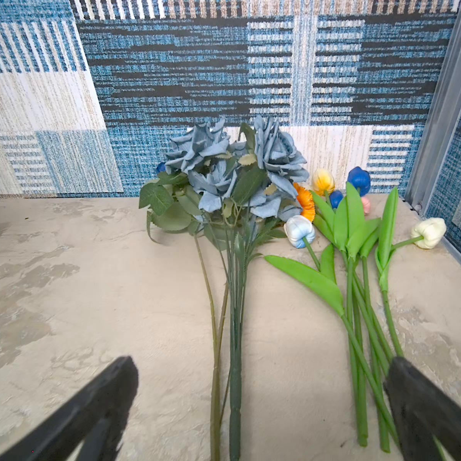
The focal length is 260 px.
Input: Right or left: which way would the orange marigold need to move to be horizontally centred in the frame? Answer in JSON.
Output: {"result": "left"}
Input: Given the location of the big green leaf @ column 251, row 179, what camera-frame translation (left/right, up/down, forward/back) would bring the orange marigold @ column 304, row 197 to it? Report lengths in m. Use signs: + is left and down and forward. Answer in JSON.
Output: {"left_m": 0.074, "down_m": -0.011, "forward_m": -0.072}
